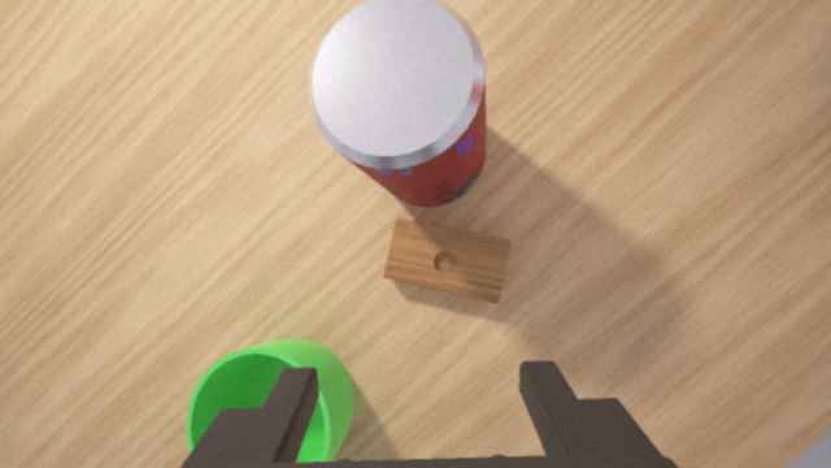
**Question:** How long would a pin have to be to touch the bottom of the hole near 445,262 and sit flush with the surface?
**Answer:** 0.004m

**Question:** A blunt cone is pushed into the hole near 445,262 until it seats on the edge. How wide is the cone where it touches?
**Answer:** 0.014m

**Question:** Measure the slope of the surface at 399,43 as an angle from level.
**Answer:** 0 degrees

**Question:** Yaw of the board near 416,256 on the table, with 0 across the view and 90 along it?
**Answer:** 12 degrees

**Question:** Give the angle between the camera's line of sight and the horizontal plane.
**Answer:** 79 degrees

